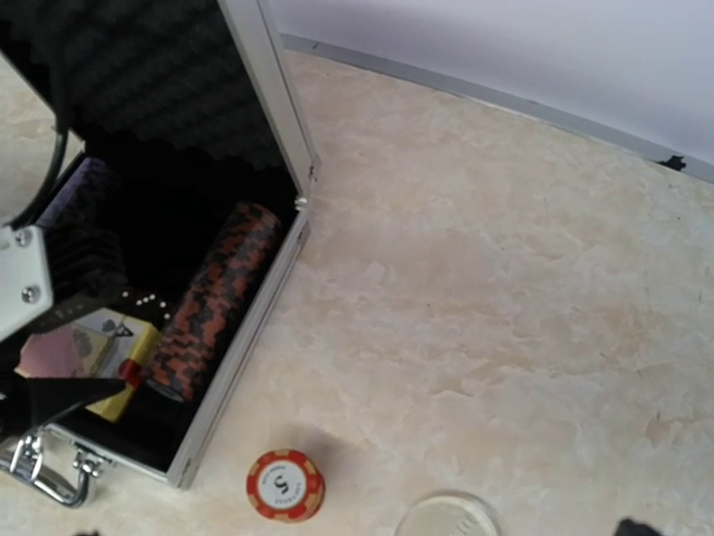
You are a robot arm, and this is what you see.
| Euclidean distance the spot at (175,99) to the spot at (654,290) (centimetres) | 36 |
| distance from camera to the spot at (594,94) (centimetres) | 48 |
| depth to the spot at (327,432) (centimetres) | 35 |
| distance from the spot at (486,45) to the spot at (594,94) (centimetres) | 11 |
| the spot at (486,45) camera depth (centimetres) | 49 |
